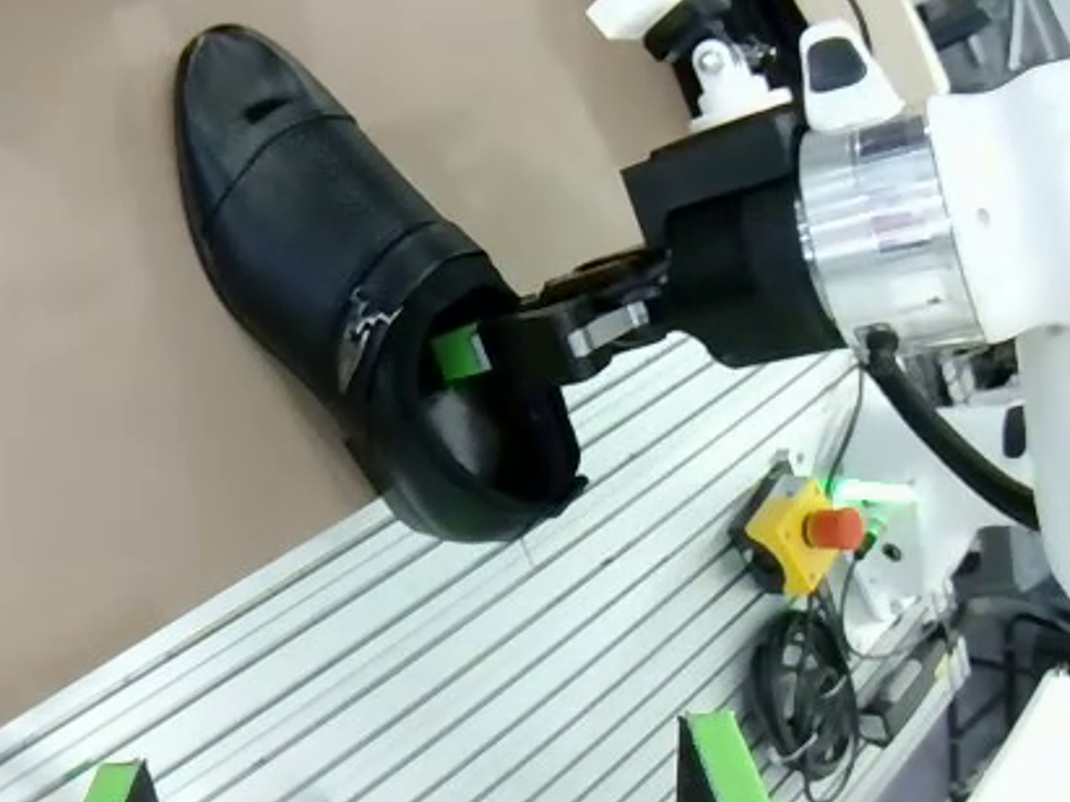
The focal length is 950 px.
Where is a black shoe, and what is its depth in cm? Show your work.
Position in the image: (334, 264)
Edges: (277, 356), (444, 219)
Size in the image = sqrt((444 - 277)^2 + (356 - 219)^2) = 216 px
Physical size: about 9.6 cm
Depth = focal length * physical size / size in the image = 950 * 9.6 / 216 = 42.2 cm
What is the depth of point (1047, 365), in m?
0.280
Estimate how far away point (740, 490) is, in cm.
80.4
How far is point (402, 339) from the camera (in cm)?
38.0
